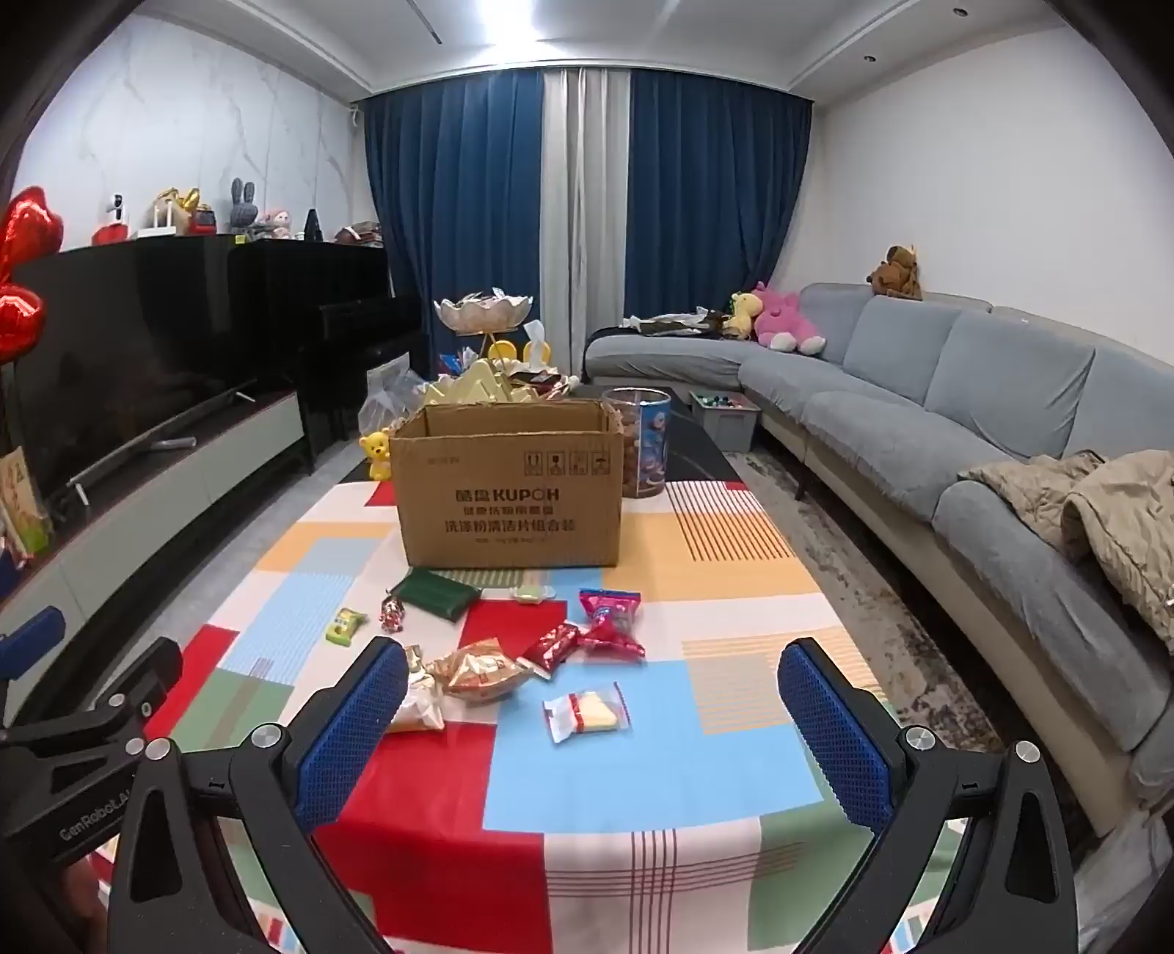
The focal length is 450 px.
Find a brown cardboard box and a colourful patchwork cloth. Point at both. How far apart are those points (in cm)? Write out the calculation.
Brown cardboard box: pixel (495, 485), depth ~ 43.1 cm
Colourful patchwork cloth: pixel (698, 829), depth ~ 22.6 cm
Offset across the image ~ 27.5 cm
Depth offset = 43.1 - 22.6 = 20.5 cm
Total distance = sqrt(offset across the image**2 + depth offset**2) = sqrt(27.5**2 + 20.5**2) = 34.3 cm
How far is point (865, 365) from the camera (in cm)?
180.7
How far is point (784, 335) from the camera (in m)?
2.186
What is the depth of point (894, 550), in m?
0.966
